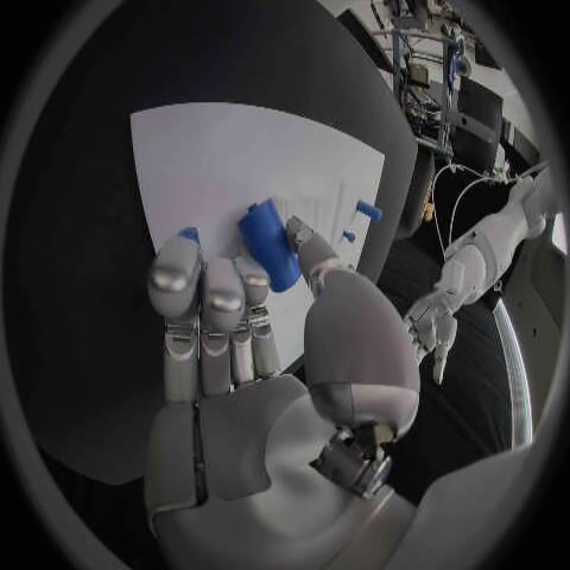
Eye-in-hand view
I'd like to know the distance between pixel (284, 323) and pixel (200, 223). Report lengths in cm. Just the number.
18.3
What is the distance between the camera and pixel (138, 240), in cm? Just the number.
8.7
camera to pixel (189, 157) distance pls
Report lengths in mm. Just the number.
85
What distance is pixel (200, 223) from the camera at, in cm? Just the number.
11.2
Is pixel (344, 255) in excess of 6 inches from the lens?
Yes.
